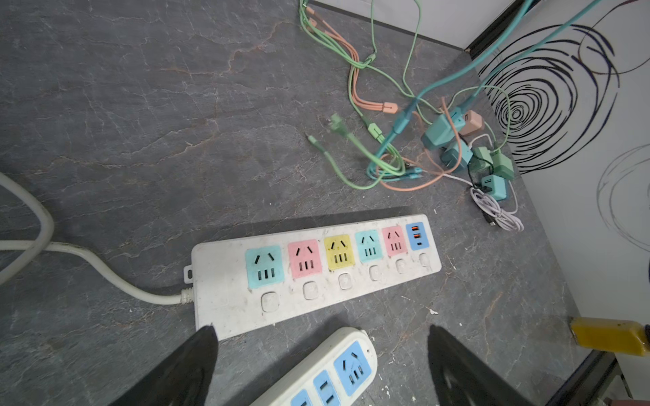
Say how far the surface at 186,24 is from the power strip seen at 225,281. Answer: 30.8cm
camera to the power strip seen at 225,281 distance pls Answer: 20.2cm
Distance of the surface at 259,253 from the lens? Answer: 22.0cm
